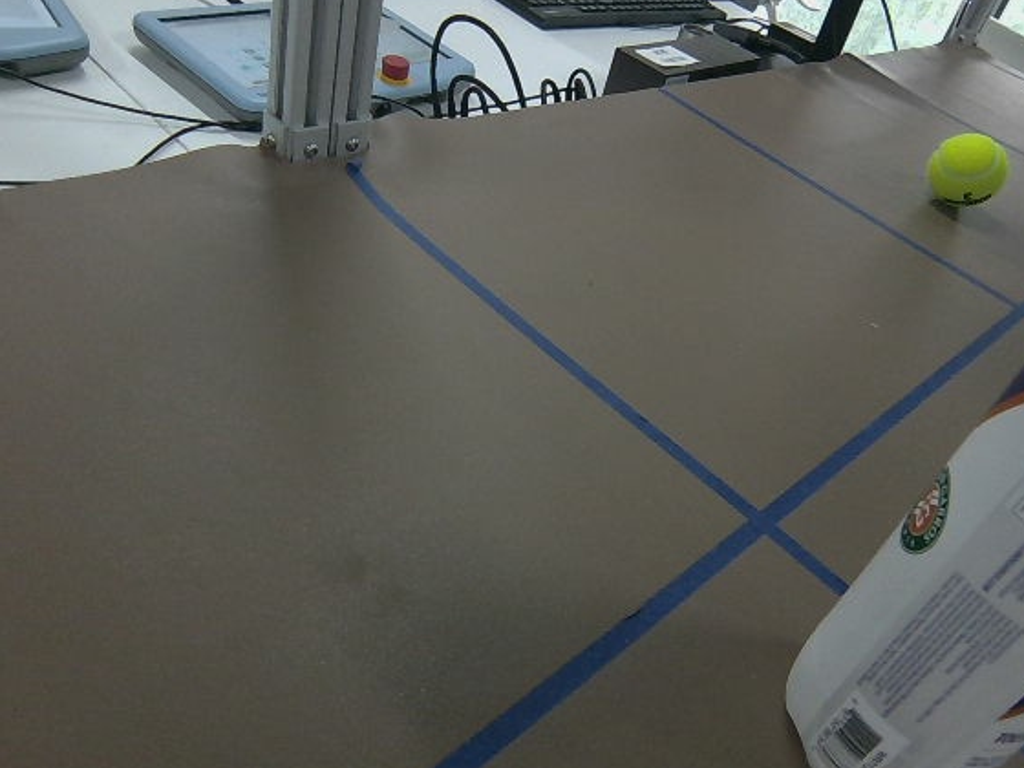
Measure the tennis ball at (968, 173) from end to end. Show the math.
True size ≈ 6.4 cm
Edges: (968, 134), (968, 203)
Size in the image = 203 - 134 = 69 px
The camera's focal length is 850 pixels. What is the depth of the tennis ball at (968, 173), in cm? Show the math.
Depth = focal length · true size / size in the image = 850 · 6.4 / 69 = 78.8 cm
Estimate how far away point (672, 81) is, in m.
1.019
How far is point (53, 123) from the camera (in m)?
0.706
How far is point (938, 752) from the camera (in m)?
0.276
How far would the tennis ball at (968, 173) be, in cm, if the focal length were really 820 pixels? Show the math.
Depth = focal length · true size / size in the image = 820 · 6.4 / 69 = 76.1 cm
